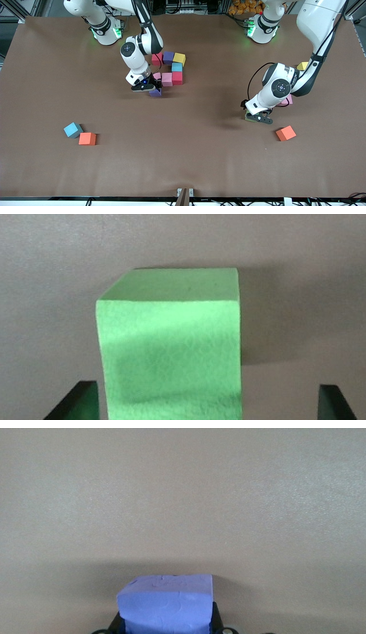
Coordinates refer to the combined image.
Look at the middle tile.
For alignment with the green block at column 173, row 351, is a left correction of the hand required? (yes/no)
Yes.
